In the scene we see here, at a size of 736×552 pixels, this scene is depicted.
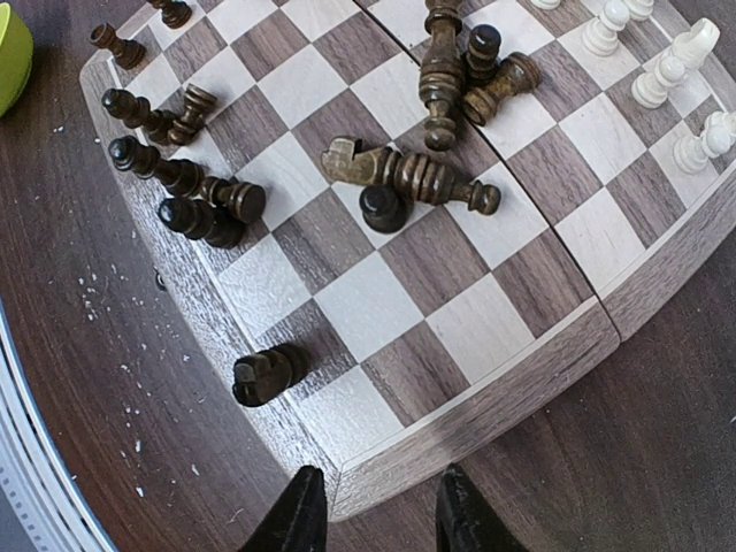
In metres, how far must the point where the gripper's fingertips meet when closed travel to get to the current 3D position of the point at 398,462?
0.052

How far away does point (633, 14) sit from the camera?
12.7 cm

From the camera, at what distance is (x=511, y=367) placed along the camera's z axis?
0.135 m

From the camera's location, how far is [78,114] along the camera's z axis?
199 millimetres

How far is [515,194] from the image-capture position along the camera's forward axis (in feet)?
0.448

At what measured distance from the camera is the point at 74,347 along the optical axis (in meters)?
0.192

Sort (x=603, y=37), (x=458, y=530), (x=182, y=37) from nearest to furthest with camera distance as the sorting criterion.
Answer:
1. (x=458, y=530)
2. (x=603, y=37)
3. (x=182, y=37)

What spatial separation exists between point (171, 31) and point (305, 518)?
8.76 inches

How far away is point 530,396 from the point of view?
0.133 metres

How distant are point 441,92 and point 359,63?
0.043m

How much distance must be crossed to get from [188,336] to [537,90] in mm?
196

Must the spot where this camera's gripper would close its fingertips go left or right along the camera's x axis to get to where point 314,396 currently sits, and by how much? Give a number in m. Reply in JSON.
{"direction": "left", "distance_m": 0.024}

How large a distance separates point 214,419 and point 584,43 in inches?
9.79

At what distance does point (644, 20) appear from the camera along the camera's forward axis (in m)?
0.129

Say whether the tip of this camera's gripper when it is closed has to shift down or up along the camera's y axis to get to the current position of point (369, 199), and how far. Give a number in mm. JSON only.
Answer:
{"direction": "up", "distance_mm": 77}

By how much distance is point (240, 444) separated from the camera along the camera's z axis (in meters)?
0.175

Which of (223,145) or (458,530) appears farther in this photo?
(223,145)

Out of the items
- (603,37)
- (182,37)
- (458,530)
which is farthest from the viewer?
(182,37)

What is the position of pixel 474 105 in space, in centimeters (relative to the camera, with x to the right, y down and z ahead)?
(3.5, -5.9, 12.6)

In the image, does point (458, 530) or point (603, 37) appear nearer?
point (458, 530)

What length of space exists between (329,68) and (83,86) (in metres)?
0.159

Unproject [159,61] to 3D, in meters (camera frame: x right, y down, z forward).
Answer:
(-0.111, -0.110, 0.162)

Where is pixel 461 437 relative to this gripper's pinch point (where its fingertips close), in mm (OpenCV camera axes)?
(32, 8, 44)

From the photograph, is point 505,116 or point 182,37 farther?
point 182,37

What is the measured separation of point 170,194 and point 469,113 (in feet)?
0.413

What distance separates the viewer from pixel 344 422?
143 mm

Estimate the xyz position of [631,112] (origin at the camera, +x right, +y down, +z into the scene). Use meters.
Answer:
(0.109, -0.068, 0.130)
